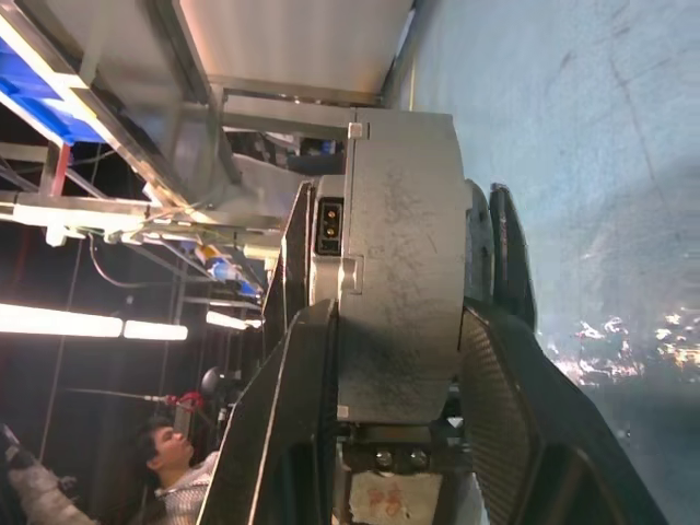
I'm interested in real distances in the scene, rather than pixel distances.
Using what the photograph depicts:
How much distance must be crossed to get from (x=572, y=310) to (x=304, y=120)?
0.954 metres

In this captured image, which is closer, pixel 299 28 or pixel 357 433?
pixel 357 433

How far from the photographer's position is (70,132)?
61.8 cm

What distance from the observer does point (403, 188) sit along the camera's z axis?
0.094 meters

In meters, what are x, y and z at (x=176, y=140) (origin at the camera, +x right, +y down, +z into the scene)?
(-0.325, -0.244, 0.831)

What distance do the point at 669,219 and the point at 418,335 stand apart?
4.96 inches

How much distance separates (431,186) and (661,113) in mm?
133

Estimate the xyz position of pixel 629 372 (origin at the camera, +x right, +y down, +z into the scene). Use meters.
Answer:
(0.110, 0.041, 0.167)

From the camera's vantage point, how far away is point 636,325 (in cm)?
16.6

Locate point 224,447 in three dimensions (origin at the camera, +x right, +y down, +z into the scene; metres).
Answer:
(-0.017, 0.026, 0.063)

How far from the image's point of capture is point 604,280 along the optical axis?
0.186 metres

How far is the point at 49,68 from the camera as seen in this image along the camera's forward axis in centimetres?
44.6

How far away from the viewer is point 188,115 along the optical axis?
887 mm

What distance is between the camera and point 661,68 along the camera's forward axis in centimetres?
16.8

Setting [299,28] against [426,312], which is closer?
[426,312]

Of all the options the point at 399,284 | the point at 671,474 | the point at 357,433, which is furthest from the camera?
the point at 671,474

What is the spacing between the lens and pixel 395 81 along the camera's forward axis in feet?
2.769

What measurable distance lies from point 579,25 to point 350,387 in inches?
9.39

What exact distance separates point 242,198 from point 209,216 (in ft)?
0.327

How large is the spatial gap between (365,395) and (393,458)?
0.030 meters

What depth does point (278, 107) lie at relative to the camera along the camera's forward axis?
1.012 m

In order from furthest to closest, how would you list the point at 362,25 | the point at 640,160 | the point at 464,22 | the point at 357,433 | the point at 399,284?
the point at 362,25 > the point at 464,22 > the point at 640,160 > the point at 357,433 > the point at 399,284

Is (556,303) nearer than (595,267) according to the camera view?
No
